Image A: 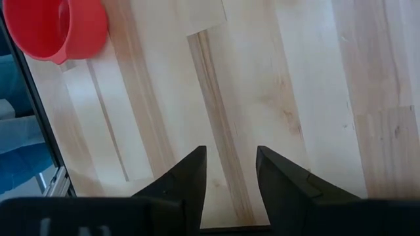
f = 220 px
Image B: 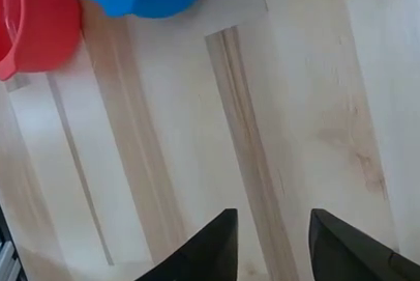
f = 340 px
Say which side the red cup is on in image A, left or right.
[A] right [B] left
[B]

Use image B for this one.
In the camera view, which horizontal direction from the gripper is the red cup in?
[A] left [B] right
[A]

